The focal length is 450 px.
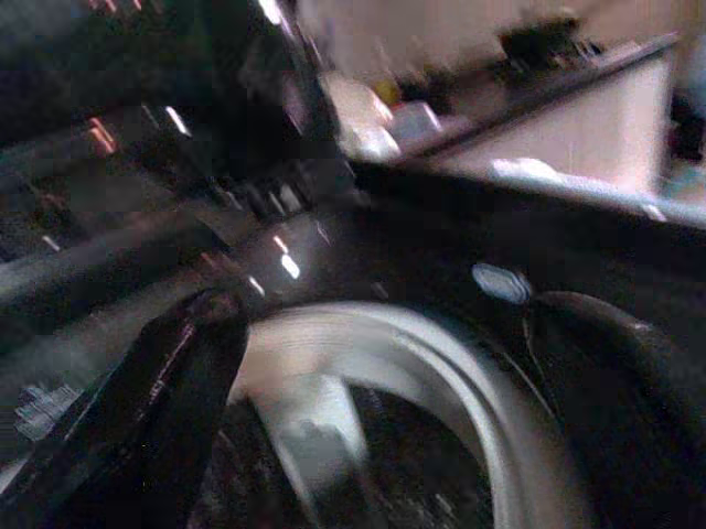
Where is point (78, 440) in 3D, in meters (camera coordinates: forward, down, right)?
(0.060, 0.023, -0.038)

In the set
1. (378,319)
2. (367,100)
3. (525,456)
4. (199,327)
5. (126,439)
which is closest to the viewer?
(126,439)

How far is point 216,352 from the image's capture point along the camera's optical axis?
0.085m

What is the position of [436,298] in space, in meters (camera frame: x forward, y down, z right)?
(0.376, 0.027, 0.065)

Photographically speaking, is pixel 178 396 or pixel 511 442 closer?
pixel 178 396

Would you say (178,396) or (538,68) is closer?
(178,396)

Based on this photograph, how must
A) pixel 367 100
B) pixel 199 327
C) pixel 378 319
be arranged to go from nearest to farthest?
pixel 199 327
pixel 378 319
pixel 367 100

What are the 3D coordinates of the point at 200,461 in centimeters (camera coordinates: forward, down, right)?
(7.5, 3.3, -2.7)

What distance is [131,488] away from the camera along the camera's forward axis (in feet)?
0.197

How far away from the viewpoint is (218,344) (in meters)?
0.086

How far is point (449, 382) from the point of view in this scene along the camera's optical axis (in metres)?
0.363

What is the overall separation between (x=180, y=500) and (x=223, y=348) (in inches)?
1.09

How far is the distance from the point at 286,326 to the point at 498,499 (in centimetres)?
22.6

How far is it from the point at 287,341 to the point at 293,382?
3.60 inches

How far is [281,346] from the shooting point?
1.418 feet

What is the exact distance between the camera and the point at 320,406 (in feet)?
1.713

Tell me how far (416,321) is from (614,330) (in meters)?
0.309

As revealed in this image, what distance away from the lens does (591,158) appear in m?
0.894

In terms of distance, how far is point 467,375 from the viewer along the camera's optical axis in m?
0.342

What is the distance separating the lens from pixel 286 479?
1.963 feet

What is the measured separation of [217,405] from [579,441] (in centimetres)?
6.8

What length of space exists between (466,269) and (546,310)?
25.9 centimetres
